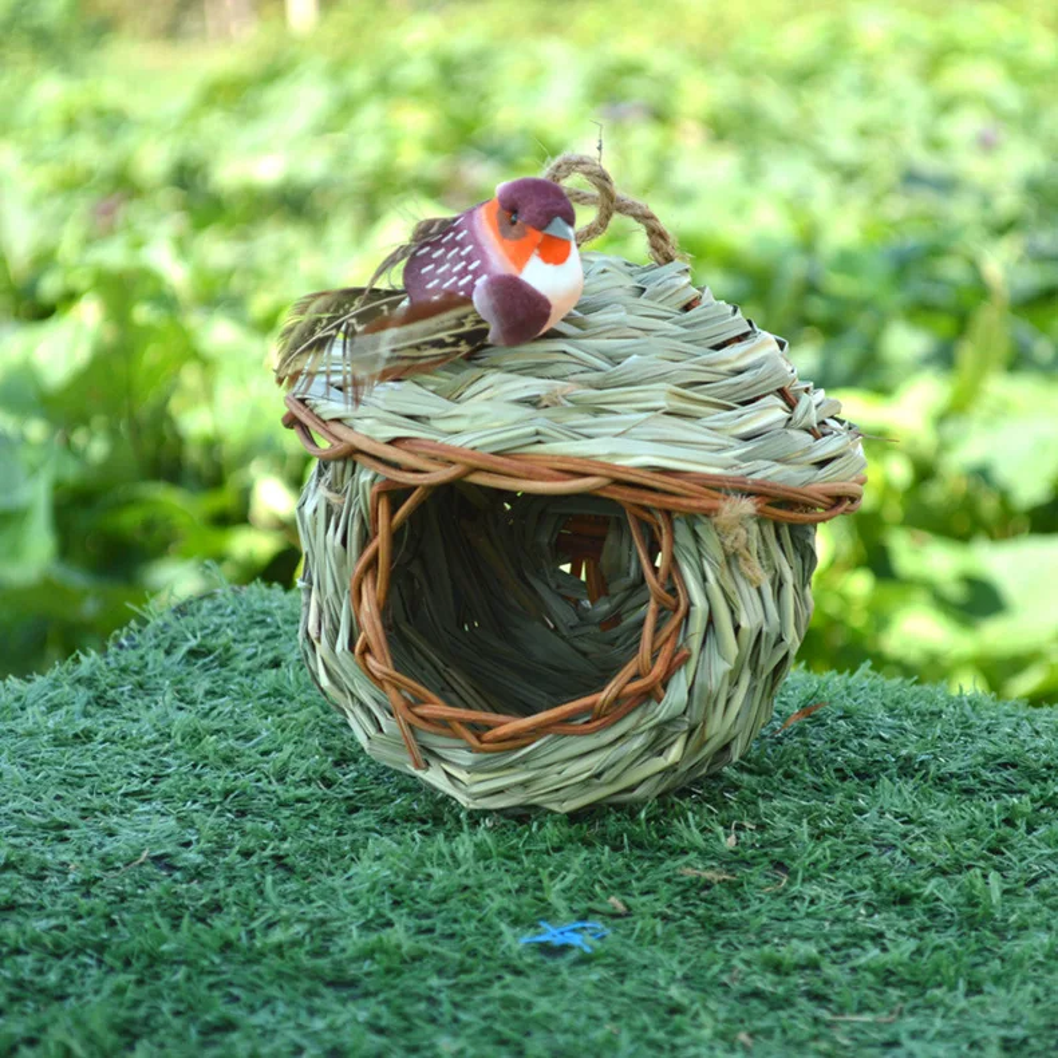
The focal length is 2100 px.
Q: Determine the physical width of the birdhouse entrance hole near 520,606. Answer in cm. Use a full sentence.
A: The width across the birdhouse entrance hole near 520,606 works out to 10.0 cm.
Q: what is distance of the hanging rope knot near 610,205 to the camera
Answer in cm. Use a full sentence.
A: The z-distance from the camera to the hanging rope knot near 610,205 is 56.7 cm.
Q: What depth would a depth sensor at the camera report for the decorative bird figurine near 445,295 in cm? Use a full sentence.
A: From the lens, the decorative bird figurine near 445,295 is about 53.3 cm away.
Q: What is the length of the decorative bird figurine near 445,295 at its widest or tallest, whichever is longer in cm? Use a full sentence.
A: Physically, the decorative bird figurine near 445,295 is about 8.3 cm in length.
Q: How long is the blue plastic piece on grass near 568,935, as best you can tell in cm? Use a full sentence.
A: End to end, the blue plastic piece on grass near 568,935 spans about 2.1 cm.
